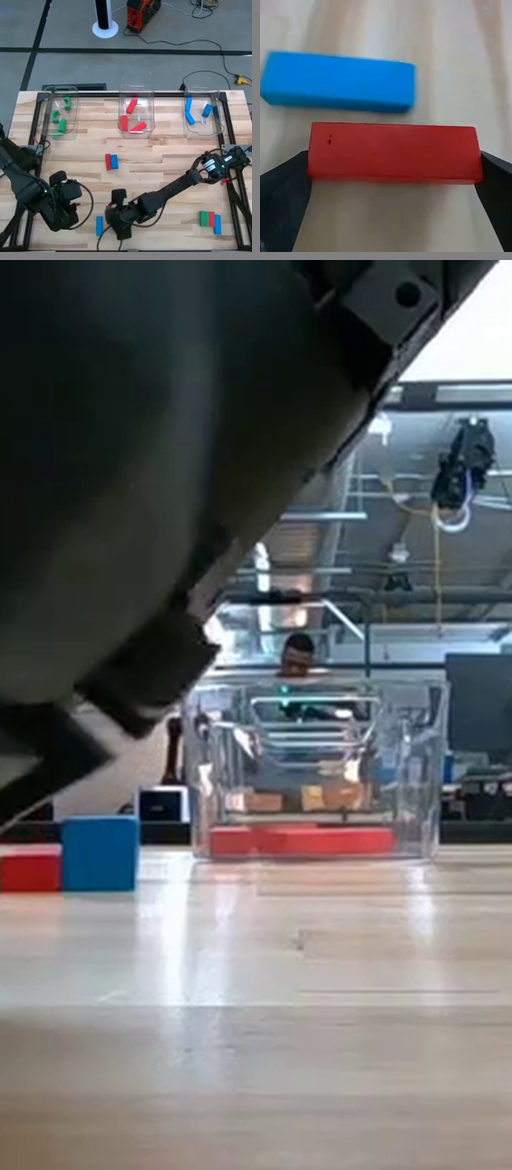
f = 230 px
### Given the gripper's current pointing direction, how far ahead of the fingertips is the blue block at 338,81, in cm?
1.6 centimeters

### my fingertips and the red block at 394,152: how far apart, in cm?
1.6 centimeters

### In this wrist-cam shot, is the blue block at 338,81 on the left or the right side of the fingers?
Left

### State the up/down offset of the blue block at 338,81 from the gripper's pointing line in the gripper's frame. Use cm.
Up: 3.6 centimeters

